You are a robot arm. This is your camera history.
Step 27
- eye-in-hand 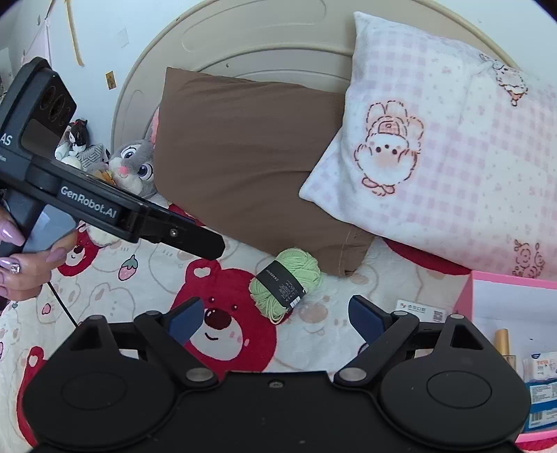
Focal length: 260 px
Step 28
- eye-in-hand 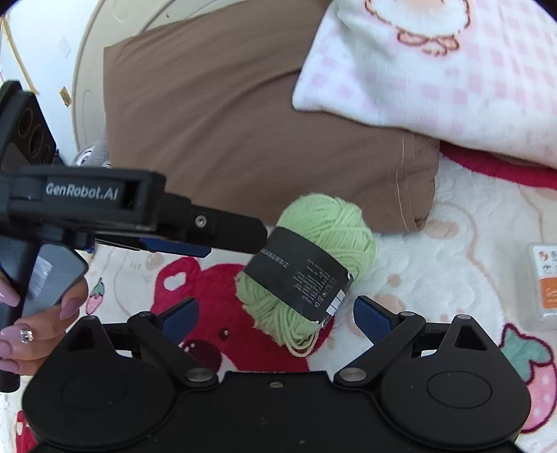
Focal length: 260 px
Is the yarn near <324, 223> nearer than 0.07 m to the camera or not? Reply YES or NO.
NO.
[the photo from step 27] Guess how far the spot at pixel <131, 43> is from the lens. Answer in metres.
0.658
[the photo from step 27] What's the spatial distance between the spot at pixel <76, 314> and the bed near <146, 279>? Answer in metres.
0.220
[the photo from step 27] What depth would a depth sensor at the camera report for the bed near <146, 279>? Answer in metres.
0.529
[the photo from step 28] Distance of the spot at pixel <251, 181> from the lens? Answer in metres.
0.270
